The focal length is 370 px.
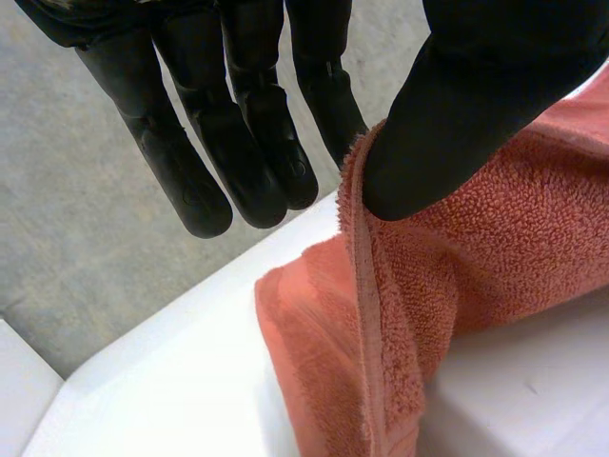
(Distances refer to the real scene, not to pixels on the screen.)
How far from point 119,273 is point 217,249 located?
159 mm

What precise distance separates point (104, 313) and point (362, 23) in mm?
658

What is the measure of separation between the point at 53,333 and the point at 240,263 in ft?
1.022

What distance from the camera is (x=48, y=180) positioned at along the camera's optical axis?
54.8cm

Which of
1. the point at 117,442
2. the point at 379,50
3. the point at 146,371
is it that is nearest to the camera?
the point at 117,442

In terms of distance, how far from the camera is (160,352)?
0.457 m

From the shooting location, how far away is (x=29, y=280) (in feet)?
1.843

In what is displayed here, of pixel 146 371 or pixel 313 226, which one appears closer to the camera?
pixel 146 371

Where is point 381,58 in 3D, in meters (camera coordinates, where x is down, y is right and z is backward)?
(-0.314, 0.137, -0.674)

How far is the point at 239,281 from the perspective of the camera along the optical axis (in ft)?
1.737

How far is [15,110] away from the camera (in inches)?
20.62

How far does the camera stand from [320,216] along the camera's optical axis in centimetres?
58.9

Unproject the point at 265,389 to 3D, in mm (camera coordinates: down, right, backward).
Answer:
(120, -30, -282)

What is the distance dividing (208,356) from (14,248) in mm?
388

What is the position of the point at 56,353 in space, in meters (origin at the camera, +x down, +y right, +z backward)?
(0.194, -0.396, -0.588)

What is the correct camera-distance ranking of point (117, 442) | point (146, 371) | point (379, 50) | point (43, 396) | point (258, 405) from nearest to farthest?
point (258, 405) → point (117, 442) → point (146, 371) → point (43, 396) → point (379, 50)

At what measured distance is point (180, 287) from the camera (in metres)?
0.630

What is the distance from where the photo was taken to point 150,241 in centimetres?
60.5

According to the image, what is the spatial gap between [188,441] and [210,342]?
0.136 meters

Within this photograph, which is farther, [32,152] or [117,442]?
[32,152]

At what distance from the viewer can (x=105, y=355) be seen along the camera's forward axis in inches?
22.37

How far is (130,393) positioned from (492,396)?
374 mm

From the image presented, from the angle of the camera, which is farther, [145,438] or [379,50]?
[379,50]
